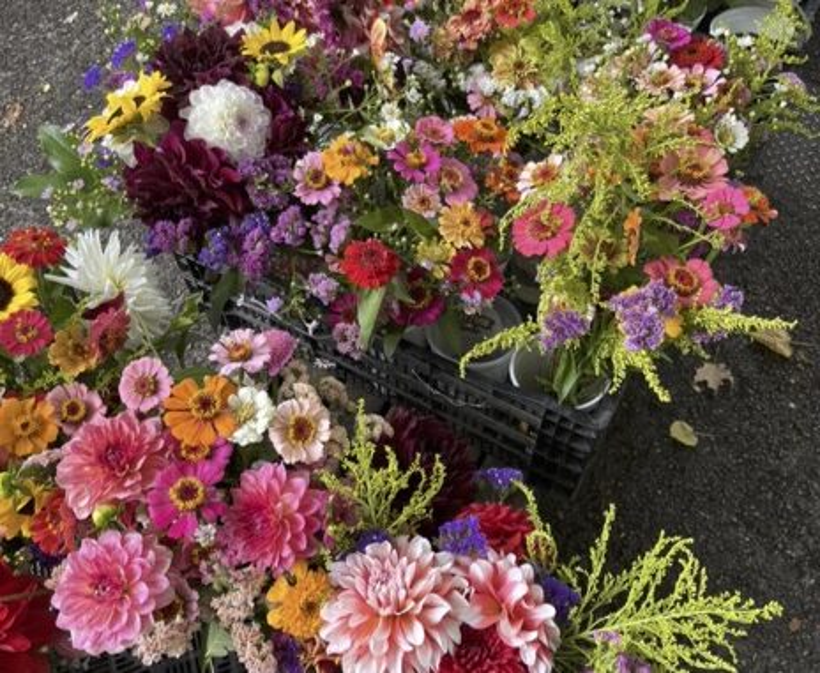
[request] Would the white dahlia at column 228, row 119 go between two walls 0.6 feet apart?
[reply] Yes.
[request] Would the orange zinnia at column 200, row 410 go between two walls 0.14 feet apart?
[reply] No.
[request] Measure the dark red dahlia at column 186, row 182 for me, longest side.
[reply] 0.4 feet.
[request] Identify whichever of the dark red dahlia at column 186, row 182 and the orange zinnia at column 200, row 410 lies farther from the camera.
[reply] The dark red dahlia.
